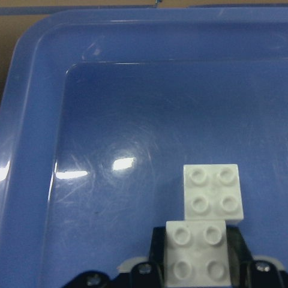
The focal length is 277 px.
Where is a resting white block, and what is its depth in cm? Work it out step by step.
Pixel: (214, 191)
Opposite edges: (183, 193), (240, 192)
Span in pixels = sqrt((240 - 183)**2 + (193 - 192)**2) = 57 px
Physical span ~ 3.2 cm
Depth = focal length * physical span / span in pixels = 277 * 3.2 / 57 = 15.6 cm
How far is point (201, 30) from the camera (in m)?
0.203
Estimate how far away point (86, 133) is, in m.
0.192
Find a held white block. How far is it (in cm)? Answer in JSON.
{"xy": [197, 255], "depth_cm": 14.2}
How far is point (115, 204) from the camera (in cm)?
17.2
